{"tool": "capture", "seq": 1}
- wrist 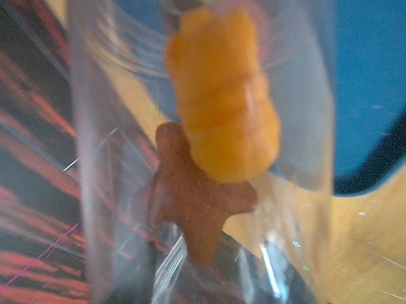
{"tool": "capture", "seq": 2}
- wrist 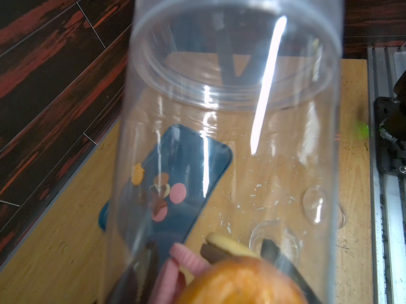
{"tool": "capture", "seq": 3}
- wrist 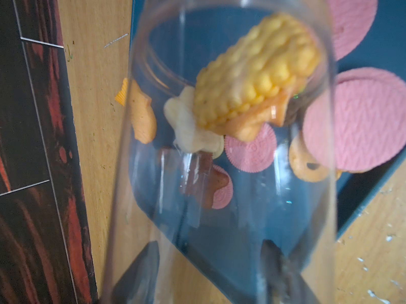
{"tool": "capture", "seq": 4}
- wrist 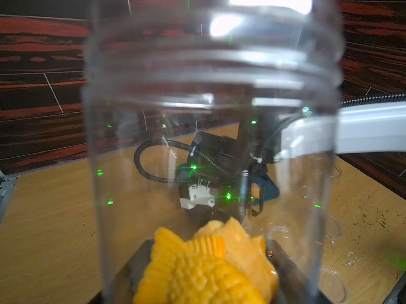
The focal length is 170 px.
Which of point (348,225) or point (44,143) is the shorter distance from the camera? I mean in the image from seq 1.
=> The nearer one is point (348,225).
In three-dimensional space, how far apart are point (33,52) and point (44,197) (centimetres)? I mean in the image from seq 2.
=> That's roughly 33.8 cm.
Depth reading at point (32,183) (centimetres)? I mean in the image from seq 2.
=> Somewhere near 44.3 cm.
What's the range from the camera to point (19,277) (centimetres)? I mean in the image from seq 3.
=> About 33.7 cm from the camera.
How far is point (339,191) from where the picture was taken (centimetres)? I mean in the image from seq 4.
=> Maybe 56.5 cm.
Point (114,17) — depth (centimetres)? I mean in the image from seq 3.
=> Maybe 19.4 cm.
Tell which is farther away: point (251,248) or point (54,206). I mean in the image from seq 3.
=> Point (54,206).
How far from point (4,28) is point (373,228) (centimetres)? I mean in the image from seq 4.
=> Somewhere around 101.3 cm.
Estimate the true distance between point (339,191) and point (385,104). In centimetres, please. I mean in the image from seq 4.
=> It's about 47.4 cm.
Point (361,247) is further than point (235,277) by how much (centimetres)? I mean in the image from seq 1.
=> Close to 9.3 cm.
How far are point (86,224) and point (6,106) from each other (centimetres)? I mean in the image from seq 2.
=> Close to 29.3 cm.
